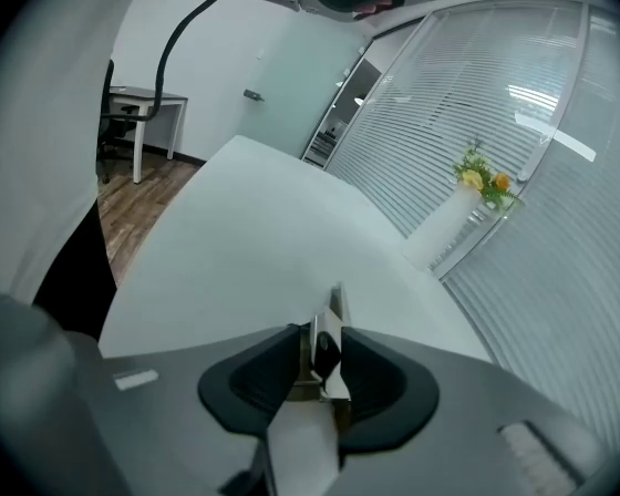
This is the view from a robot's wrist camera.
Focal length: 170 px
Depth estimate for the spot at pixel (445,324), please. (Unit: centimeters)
25.1cm
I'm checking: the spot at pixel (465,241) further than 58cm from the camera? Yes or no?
no
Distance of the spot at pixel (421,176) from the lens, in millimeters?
548mm
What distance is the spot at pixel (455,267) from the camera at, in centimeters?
38.5cm
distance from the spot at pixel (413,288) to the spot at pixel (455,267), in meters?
0.234m
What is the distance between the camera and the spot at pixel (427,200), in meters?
0.511m
